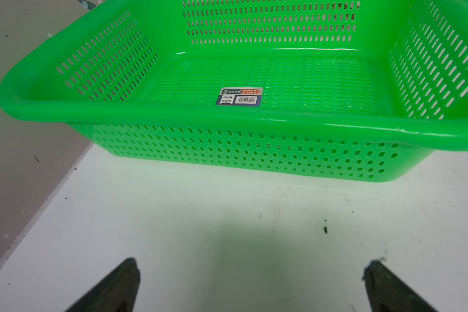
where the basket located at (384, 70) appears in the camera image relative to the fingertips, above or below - above
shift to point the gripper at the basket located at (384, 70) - 15.9 cm right, 3.6 cm up
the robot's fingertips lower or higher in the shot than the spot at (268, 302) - higher
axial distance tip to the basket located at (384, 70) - 22.1 cm
